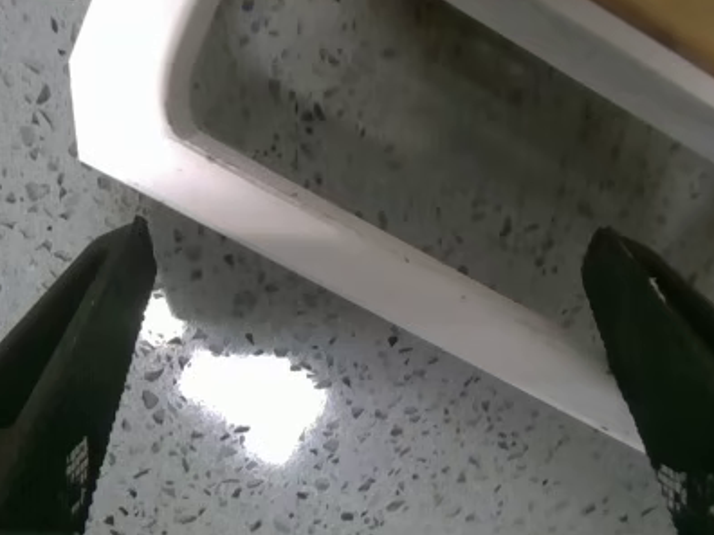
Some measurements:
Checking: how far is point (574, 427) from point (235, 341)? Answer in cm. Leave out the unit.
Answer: 9.0
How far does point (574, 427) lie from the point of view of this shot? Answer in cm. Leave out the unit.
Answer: 15.3
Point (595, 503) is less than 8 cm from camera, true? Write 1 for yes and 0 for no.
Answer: 0
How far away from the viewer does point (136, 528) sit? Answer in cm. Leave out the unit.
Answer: 15.3
